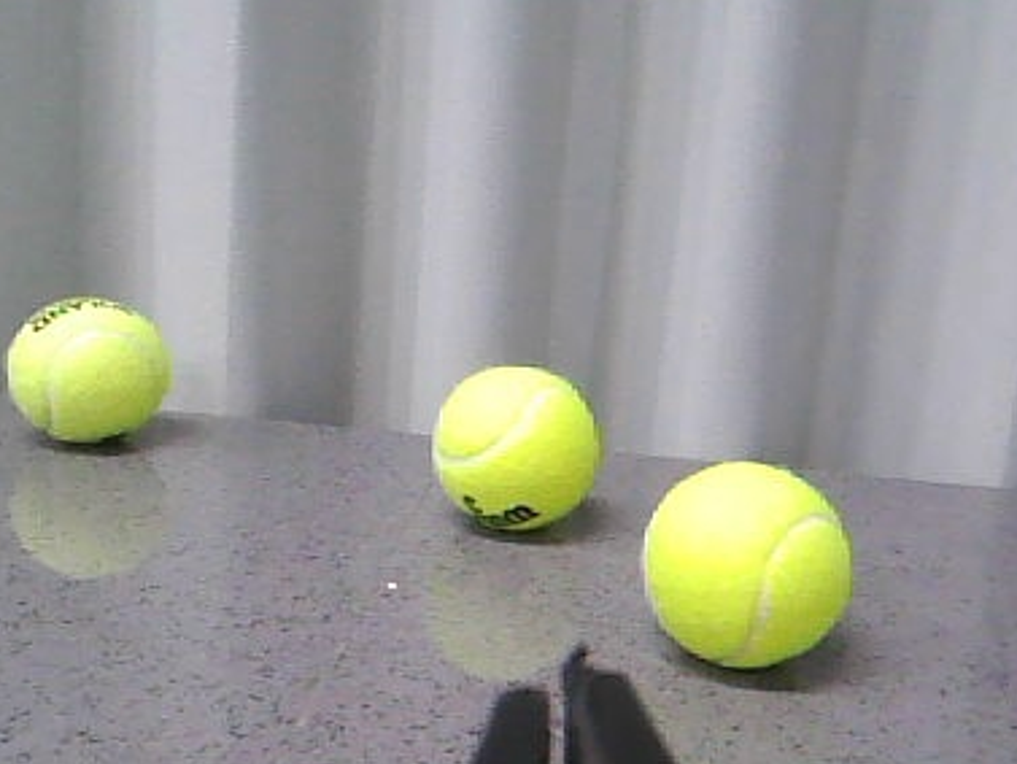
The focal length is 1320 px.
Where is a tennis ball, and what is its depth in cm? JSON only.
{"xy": [745, 552], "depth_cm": 40.6}
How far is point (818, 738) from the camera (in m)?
0.390
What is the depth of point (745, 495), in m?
0.419
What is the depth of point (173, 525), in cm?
51.5
